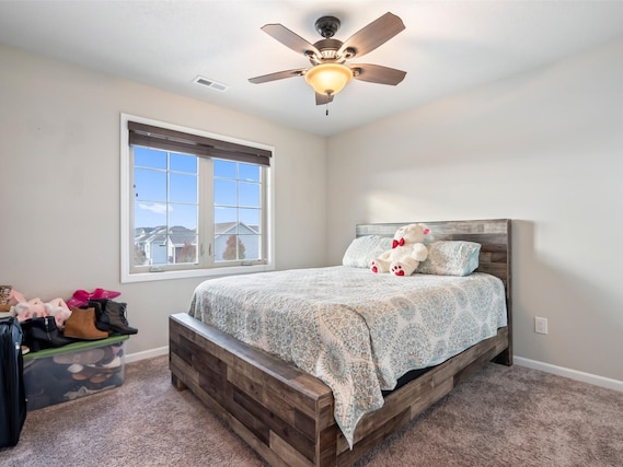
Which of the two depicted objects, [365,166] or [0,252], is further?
[365,166]

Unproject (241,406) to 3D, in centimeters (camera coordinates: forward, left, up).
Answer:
(156, 35, -86)

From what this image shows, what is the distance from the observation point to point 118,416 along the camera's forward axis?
1869 mm

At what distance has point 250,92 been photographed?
116 inches

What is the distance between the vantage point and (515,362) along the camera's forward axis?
268cm

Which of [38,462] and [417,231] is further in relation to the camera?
[417,231]

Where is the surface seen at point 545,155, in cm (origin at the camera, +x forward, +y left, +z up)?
(255, -187, 62)

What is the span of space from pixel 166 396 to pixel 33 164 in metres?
1.95

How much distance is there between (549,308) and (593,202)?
0.87 m

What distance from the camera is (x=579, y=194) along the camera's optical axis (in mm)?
2395

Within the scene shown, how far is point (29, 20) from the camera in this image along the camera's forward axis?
1.95 m

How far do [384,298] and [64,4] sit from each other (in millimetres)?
2506

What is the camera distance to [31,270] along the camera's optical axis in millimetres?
2261

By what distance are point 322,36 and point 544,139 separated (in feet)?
6.36

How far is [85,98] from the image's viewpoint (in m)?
2.51

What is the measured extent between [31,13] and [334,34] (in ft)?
6.16

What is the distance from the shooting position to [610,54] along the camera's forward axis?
230 centimetres

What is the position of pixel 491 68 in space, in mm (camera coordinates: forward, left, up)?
(2584, -1456, 1342)

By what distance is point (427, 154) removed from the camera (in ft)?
10.7

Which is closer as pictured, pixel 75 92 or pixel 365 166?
pixel 75 92

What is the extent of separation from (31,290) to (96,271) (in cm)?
42

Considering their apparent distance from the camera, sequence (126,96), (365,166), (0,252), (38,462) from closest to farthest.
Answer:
(38,462)
(0,252)
(126,96)
(365,166)

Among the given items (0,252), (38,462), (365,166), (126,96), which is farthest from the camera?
(365,166)
